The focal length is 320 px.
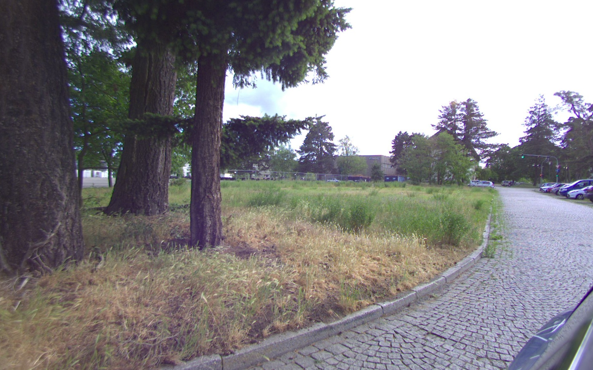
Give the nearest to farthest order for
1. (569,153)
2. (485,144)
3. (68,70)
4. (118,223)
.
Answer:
(68,70)
(118,223)
(485,144)
(569,153)

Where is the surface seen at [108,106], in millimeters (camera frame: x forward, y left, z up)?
(7543, 4563, 1835)

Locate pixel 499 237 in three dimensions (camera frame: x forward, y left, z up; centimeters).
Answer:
(904, -568, -142)

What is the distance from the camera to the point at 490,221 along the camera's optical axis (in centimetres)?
1166

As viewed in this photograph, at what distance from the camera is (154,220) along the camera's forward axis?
520cm

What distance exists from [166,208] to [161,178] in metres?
0.65

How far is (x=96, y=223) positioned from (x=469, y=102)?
85106 millimetres

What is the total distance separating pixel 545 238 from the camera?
28.7 ft

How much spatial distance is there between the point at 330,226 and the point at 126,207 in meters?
4.70

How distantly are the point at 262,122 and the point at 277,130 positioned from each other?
34 cm

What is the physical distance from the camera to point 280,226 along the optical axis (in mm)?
7611

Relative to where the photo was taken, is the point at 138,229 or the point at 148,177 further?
the point at 148,177

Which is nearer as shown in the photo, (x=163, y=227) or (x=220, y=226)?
(x=163, y=227)

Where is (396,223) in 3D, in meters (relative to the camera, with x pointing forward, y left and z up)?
(8.78, -2.73, -1.01)

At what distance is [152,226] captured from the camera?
5172mm

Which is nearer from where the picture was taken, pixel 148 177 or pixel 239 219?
pixel 148 177

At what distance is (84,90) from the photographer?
25.7 feet

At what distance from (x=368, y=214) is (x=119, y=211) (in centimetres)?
635

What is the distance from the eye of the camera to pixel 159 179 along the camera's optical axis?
21.2 feet

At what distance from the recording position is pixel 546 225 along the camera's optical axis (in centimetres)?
1101

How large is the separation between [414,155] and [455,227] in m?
56.7

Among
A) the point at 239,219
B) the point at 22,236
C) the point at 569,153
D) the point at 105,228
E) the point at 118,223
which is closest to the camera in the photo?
the point at 22,236

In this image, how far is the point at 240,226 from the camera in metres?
6.01
